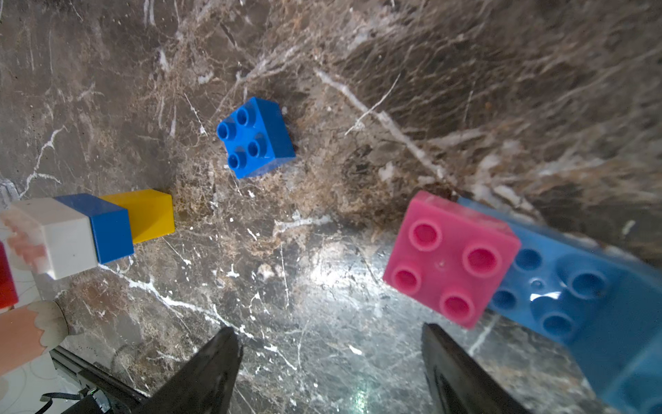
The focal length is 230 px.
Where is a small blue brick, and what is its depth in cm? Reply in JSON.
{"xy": [251, 132], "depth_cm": 12.3}
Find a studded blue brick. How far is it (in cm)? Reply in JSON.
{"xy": [584, 296], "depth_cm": 7.2}
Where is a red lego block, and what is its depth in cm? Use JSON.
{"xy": [456, 249], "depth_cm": 7.1}
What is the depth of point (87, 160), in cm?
26.0
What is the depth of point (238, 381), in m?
0.212
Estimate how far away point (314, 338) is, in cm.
15.9
